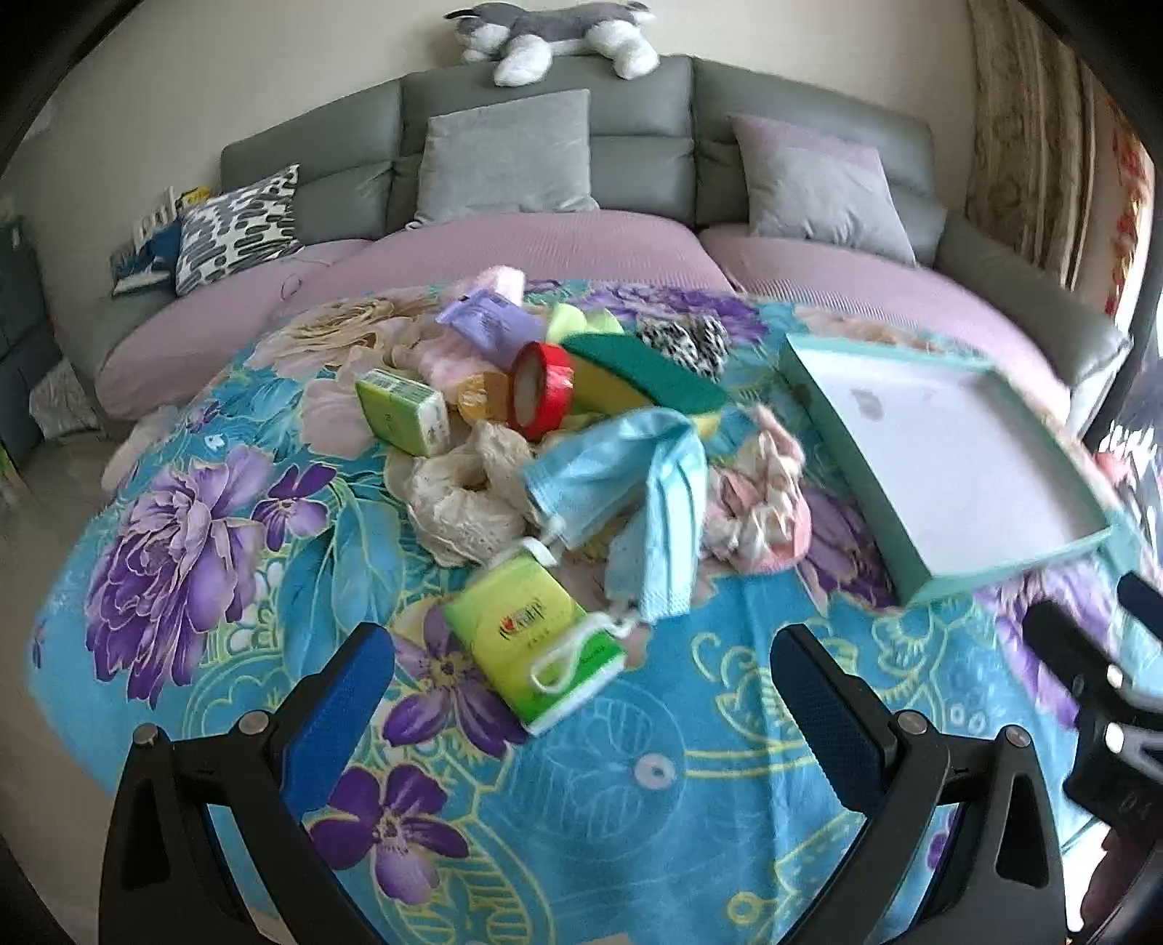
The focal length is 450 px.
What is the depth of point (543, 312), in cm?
41.2
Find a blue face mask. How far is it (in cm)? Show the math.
Position in the image: (648, 457)
Edge pixels: (595, 426), (687, 611)
Size in pixels = √((687 − 595)² + (611 − 426)²) = 207 px
Physical size ≈ 8.9 cm
Depth = focal length × physical size ÷ size in pixels = 450 × 8.9 ÷ 207 = 19.3 cm
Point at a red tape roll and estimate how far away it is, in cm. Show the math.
Position in the image: (538, 375)
Edge pixels: (538, 441), (543, 343)
Size in pixels = √((543 − 538)² + (441 − 343)²) = 98 px
Physical size ≈ 5.4 cm
Depth = focal length × physical size ÷ size in pixels = 450 × 5.4 ÷ 98 = 24.8 cm
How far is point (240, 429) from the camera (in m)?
0.293
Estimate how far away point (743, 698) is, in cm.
16.3
